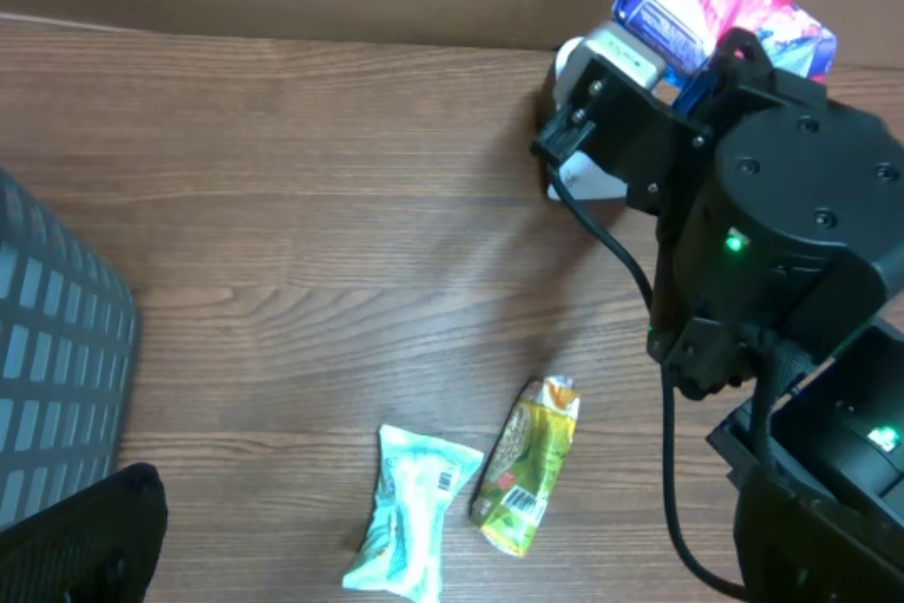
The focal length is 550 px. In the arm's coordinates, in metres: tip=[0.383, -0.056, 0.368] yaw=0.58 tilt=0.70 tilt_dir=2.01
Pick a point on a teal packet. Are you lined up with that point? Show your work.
Teal packet: at (429, 466)
Where the gripper would land, going straight down: (389, 449)
Gap right in the picture ≈ 0.032 m
Gap up in the picture ≈ -0.013 m
Picture right, in the arm's axes = (cos(yaw), sin(yaw)) = (cos(0.58), sin(0.58)) = (0.836, 0.548)
Picture up, in the arm's axes = (-sin(yaw), cos(yaw)) = (-0.548, 0.836)
Move = gap right × picture right + gap up × picture up = 0.032 × (0.836, 0.548) + (-0.013) × (-0.548, 0.836) = (0.034, 0.007) m
Target = tip + move = (0.383, -0.056) + (0.034, 0.007) = (0.417, -0.049) m
Distance to move = √(0.034² + 0.007²) = 0.035 m
Lined up (within 0.02 m)? 0.035 ≥ 0.02, so no
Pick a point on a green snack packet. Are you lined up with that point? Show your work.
Green snack packet: at (511, 501)
Where the gripper would land, going straight down: (389, 449)
Gap right in the picture ≈ 0.091 m
Gap up in the picture ≈ -0.037 m
Picture right, in the arm's axes = (cos(yaw), sin(yaw)) = (cos(0.58), sin(0.58)) = (0.836, 0.548)
Picture up, in the arm's axes = (-sin(yaw), cos(yaw)) = (-0.548, 0.836)
Move = gap right × picture right + gap up × picture up = 0.091 × (0.836, 0.548) + (-0.037) × (-0.548, 0.836) = (0.096, 0.019) m
Target = tip + move = (0.383, -0.056) + (0.096, 0.019) = (0.479, -0.037) m
Distance to move = √(0.096² + 0.019²) = 0.098 m
Lined up (within 0.02 m)? 0.098 ≥ 0.02, so no
